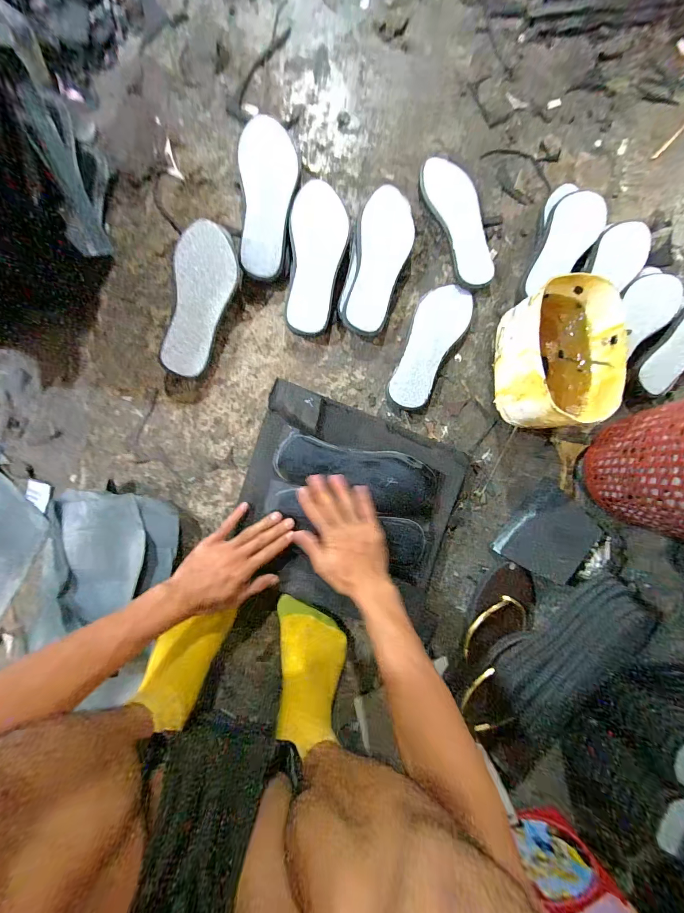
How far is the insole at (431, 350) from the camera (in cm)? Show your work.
Opposite edges: (458, 285), (397, 406)
Physical size ≈ 22.7 cm
Apparent size = √((458 - 397)² + (406 - 285)²) = 136 px
Focal length ≈ 330 px
Depth = focal length × physical size / apparent size = 330 × 22.7 / 136 = 55.1 cm
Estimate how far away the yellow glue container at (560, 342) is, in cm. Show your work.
Opposite edges: (560, 275), (560, 428)
Physical size ≈ 23.4 cm
Apparent size = 428 - 275 = 153 px
Depth = focal length × physical size / apparent size = 330 × 23.4 / 153 = 50.5 cm
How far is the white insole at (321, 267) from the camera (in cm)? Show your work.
Opposite edges: (320, 179), (314, 336)
Physical size ≈ 25.3 cm
Apparent size = √((320 - 314)² + (336 - 179)²) = 157 px
Depth = focal length × physical size / apparent size = 330 × 25.3 / 157 = 53.2 cm
